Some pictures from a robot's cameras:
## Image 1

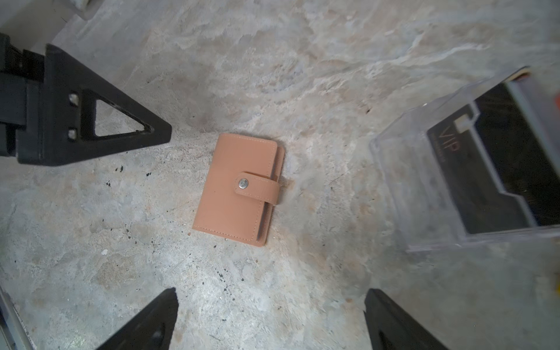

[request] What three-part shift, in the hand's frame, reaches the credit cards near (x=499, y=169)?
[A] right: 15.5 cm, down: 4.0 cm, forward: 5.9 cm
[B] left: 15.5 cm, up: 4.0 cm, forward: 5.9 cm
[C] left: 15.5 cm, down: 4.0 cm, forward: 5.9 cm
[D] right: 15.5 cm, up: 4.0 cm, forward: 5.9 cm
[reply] D
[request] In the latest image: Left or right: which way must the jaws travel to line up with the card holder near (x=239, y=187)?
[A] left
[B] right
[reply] A
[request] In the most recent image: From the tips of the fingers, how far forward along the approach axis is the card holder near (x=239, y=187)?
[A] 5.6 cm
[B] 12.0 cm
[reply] B
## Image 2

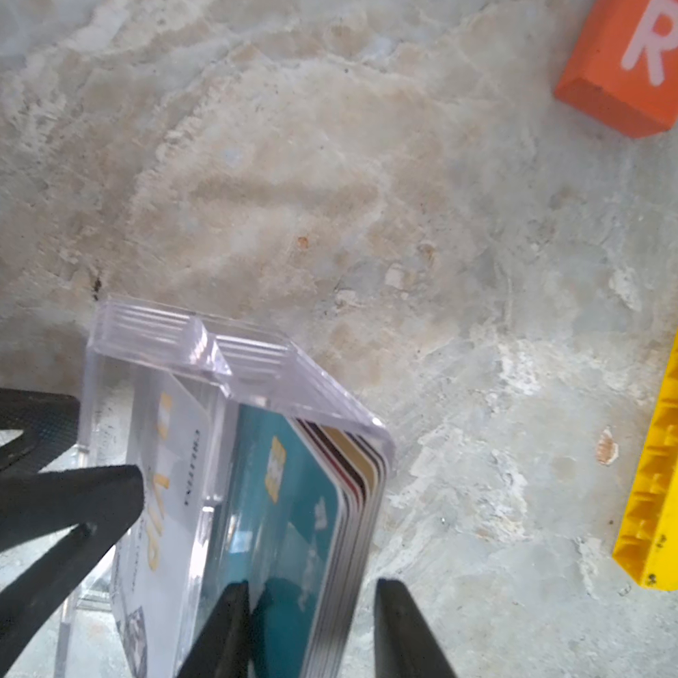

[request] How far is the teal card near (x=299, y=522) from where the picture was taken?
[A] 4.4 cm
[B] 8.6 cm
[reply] B
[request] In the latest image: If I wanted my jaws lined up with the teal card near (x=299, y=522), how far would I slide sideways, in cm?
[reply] Left: 0.2 cm
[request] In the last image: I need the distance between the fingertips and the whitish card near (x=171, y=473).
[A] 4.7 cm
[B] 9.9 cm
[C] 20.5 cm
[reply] A
